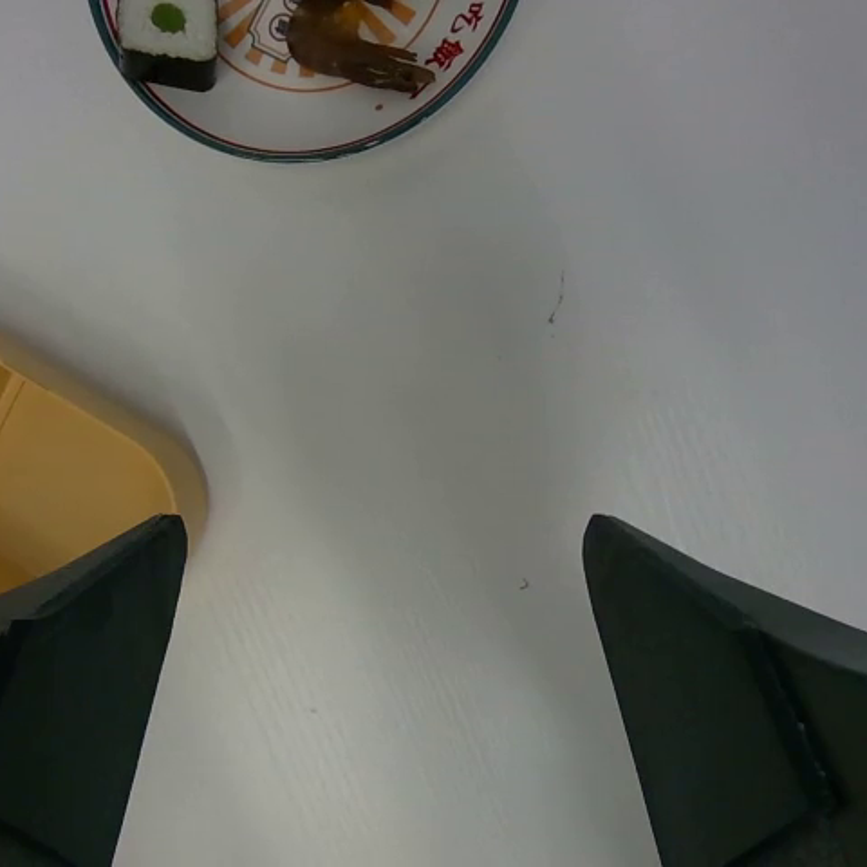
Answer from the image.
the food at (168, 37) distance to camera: 29.8 cm.
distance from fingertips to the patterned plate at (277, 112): 24.9 cm.
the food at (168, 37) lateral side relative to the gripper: Left.
